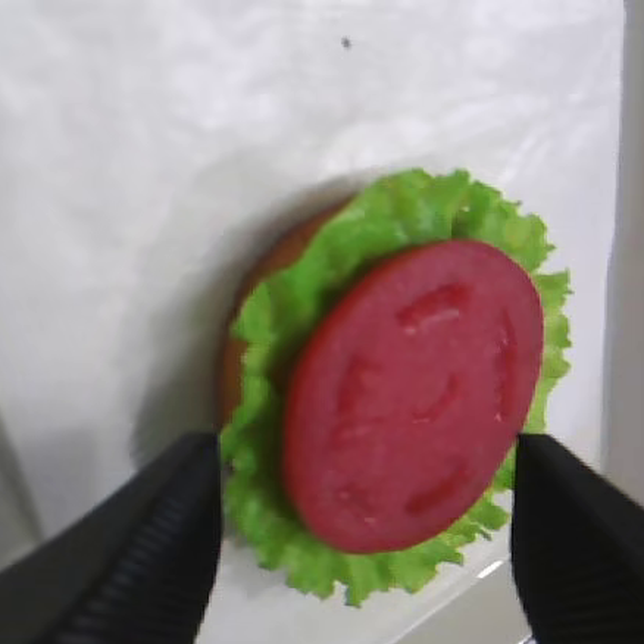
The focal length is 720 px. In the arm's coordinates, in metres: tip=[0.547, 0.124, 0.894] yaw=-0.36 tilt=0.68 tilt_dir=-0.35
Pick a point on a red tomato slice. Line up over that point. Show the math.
Red tomato slice: pixel (409, 388)
Going straight down, the gripper lands at: (235, 392)
Error right in the image ≈ 0.041 m
Error up in the image ≈ -0.008 m
Image right, in the arm's axes = (cos(yaw), sin(yaw)) = (cos(-0.36), sin(-0.36)) = (0.936, -0.352)
Image up, in the arm's axes = (-sin(yaw), cos(yaw)) = (0.352, 0.936)
Move = error right × image right + error up × image up = 0.041 × (0.936, -0.352) + (-0.008) × (0.352, 0.936) = (0.036, -0.022) m
Target = tip + move = (0.547, 0.124) + (0.036, -0.022) = (0.583, 0.102) m
Distance to move = √(0.036² + (-0.022)²) = 0.042 m
Lined up already (within 0.02 m)? 0.042 ≥ 0.02, so no
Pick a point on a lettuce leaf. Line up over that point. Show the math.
Lettuce leaf: pixel (284, 487)
Going straight down, the gripper lands at: (235, 392)
Error right in the image ≈ 0.010 m
Error up in the image ≈ -0.027 m
Image right, in the arm's axes = (cos(yaw), sin(yaw)) = (cos(-0.36), sin(-0.36)) = (0.936, -0.352)
Image up, in the arm's axes = (-sin(yaw), cos(yaw)) = (0.352, 0.936)
Move = error right × image right + error up × image up = 0.010 × (0.936, -0.352) + (-0.027) × (0.352, 0.936) = (0.000, -0.029) m
Target = tip + move = (0.547, 0.124) + (0.000, -0.029) = (0.547, 0.095) m
Distance to move = √(0.000² + (-0.029)²) = 0.029 m
Lined up already (within 0.02 m)? 0.029 ≥ 0.02, so no
